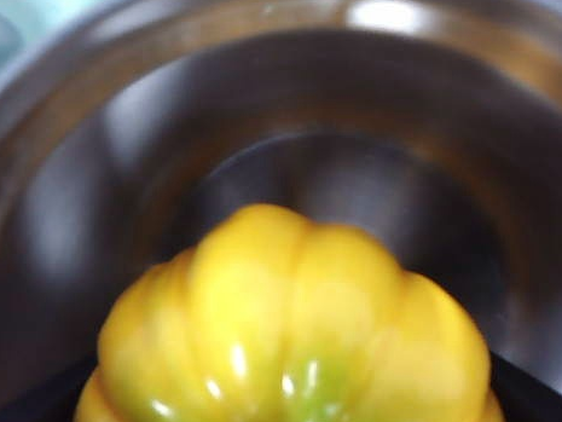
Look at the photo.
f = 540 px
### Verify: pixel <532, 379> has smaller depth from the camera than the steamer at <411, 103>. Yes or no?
Yes

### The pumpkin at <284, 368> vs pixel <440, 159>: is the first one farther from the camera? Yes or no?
No

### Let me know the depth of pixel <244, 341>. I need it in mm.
77 mm

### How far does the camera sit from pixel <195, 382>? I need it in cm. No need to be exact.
8 cm

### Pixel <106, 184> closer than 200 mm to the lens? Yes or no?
Yes

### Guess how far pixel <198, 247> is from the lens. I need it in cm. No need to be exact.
9 cm

